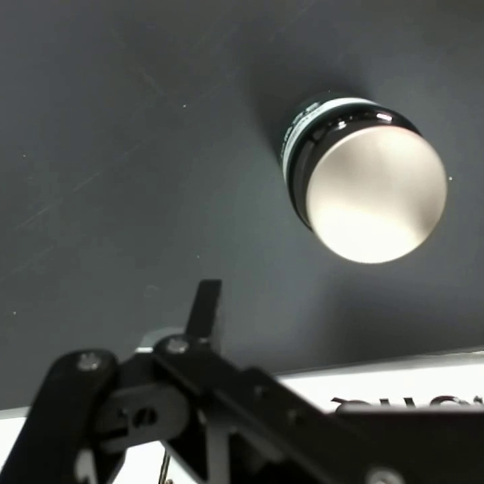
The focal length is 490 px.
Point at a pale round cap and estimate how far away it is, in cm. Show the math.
Position in the image: (376, 192)
Edges: (326, 245), (428, 143)
Apparent size = sqrt((428 - 326)^2 + (245 - 143)^2) = 144 px
Physical size: about 5.3 cm
Distance = focal length * physical size / apparent size = 490 * 5.3 / 144 = 18.0 cm
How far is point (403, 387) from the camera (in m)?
0.337
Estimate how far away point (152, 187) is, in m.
0.302
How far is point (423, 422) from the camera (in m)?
0.093
